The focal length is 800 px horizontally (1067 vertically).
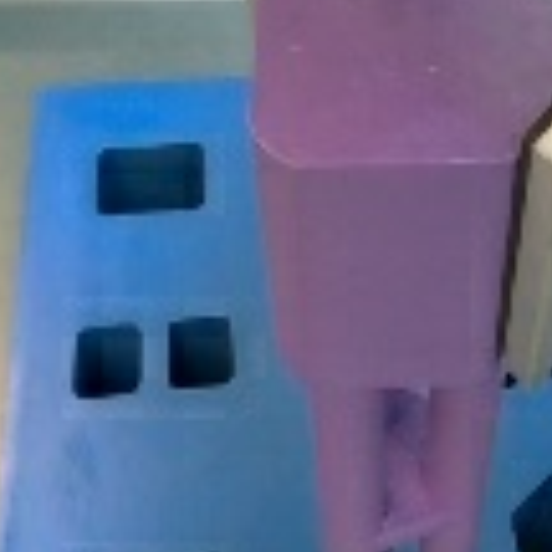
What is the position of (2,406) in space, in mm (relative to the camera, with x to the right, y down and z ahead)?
(-111, 41, 340)

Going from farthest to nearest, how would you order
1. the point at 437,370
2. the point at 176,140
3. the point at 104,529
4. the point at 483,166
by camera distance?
the point at 176,140 → the point at 104,529 → the point at 437,370 → the point at 483,166

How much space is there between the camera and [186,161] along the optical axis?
34.8cm

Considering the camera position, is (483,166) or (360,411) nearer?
(483,166)

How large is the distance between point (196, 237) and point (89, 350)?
2.04 inches

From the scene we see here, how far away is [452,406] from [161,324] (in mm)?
154

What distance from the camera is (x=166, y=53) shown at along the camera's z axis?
449mm

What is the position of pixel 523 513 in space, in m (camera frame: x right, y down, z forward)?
(0.087, 0.063, 0.269)

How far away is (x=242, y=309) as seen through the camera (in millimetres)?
301

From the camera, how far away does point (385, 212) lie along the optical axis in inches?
4.41

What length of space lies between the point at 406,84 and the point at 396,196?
0.51 inches

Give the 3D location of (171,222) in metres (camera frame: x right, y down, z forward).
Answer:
(-0.040, -0.015, 0.322)

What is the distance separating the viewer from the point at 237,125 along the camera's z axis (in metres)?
0.349

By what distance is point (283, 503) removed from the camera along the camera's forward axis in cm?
26.2

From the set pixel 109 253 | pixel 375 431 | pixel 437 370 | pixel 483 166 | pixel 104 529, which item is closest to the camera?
pixel 483 166

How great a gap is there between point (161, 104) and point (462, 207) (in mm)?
259

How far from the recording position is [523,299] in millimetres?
119

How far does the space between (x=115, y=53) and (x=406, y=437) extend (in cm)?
30.8

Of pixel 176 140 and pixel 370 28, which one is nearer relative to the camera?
pixel 370 28

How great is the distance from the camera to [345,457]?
16.2 centimetres

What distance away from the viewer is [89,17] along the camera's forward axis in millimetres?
464

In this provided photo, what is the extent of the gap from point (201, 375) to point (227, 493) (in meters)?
0.059

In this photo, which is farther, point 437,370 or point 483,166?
point 437,370
